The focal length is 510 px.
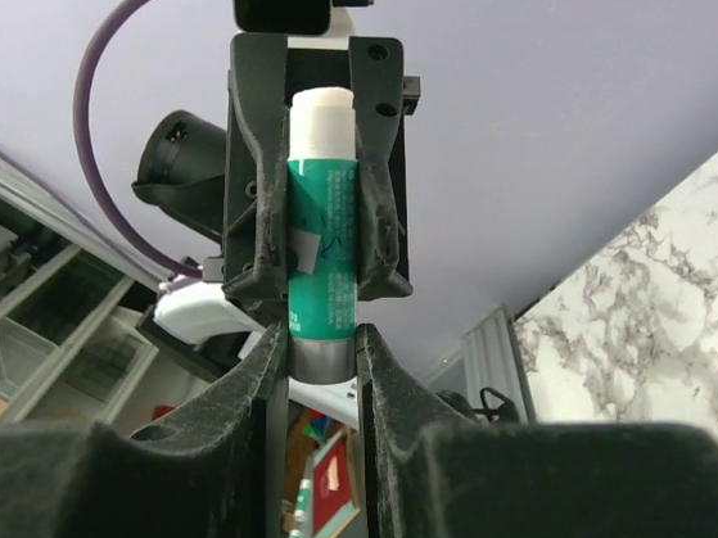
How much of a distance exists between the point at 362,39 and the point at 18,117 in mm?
711

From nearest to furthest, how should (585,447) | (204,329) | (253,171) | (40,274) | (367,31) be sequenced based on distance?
(585,447) → (253,171) → (204,329) → (367,31) → (40,274)

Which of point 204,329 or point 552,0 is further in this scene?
point 552,0

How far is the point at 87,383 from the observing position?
2.330m

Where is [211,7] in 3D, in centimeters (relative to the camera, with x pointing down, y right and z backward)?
(-31.5, -17.7, -59.6)

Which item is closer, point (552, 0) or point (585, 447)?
point (585, 447)

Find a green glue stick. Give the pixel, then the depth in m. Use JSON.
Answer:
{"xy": [321, 233], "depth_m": 0.128}

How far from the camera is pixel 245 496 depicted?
64 mm

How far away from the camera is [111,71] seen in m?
0.654

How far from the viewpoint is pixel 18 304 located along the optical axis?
2.197 metres

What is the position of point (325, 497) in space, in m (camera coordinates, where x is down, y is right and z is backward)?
(0.417, -0.061, -0.913)

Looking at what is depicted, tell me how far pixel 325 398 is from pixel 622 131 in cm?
49.0

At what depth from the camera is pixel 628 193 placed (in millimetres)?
671

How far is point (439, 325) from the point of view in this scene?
0.834 metres

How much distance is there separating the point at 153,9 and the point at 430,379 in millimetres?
675

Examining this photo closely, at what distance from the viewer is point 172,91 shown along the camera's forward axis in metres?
0.660

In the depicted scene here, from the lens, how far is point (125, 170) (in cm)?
73.1

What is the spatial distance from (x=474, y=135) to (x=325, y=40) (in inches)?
19.15
